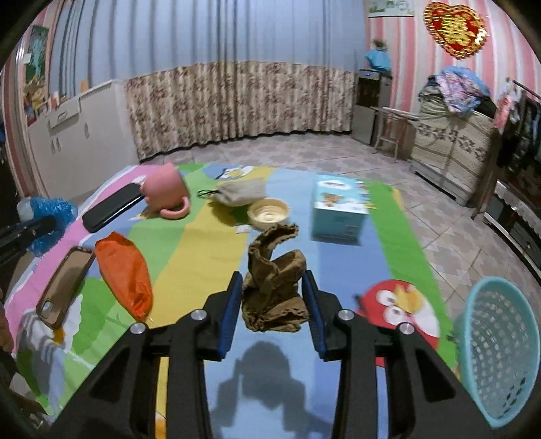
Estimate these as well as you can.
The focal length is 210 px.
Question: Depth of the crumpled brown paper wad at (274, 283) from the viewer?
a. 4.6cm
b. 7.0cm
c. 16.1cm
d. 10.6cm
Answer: d. 10.6cm

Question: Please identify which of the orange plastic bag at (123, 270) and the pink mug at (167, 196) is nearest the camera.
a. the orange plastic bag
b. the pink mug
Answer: a. the orange plastic bag

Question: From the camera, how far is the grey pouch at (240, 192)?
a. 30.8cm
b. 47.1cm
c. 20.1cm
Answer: a. 30.8cm

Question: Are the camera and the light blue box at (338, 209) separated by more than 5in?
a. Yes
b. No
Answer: a. Yes

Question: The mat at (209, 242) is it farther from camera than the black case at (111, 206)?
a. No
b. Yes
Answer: a. No

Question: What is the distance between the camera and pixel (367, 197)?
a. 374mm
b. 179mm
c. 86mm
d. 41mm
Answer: a. 374mm

